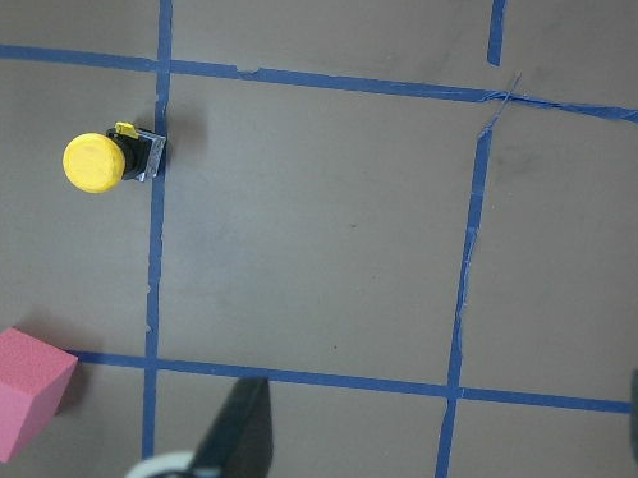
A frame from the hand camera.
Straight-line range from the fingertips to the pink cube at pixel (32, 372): 16.0 in.
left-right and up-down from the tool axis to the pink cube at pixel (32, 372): 11.3 in left, then 4.6 in down.
